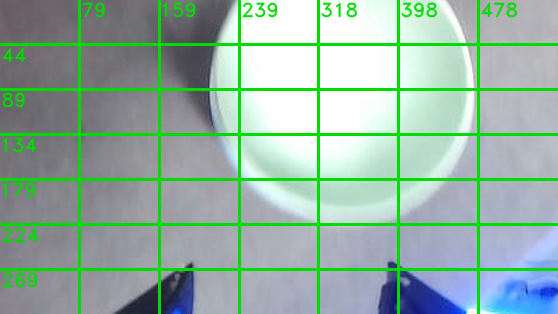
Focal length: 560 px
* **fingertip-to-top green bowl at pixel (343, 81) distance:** 0.256 m.
